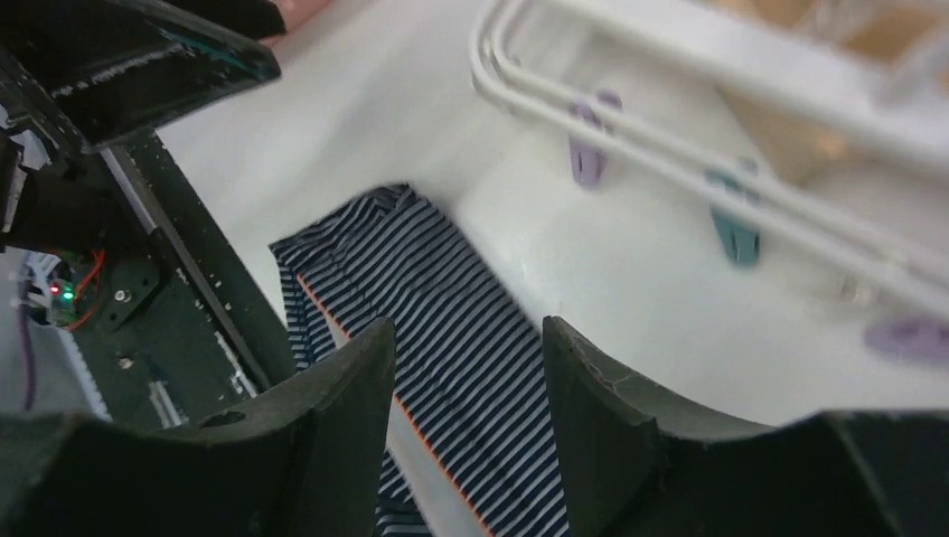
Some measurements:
Operator: If the purple clip seen at x=914, y=336 and the teal clip seen at x=740, y=237 swapped places, on which side of the purple clip seen at x=914, y=336 would the teal clip seen at x=740, y=237 then be in the image, right or left?
Robot: Right.
Operator: Which side of the frame, right or left, is free of the teal clip seen at x=740, y=237?
Robot: Left.
Operator: When listing objects in order starting from the image's right edge, does the purple clip seen at x=914, y=336 come after or before the gripper?
Robot: Before.
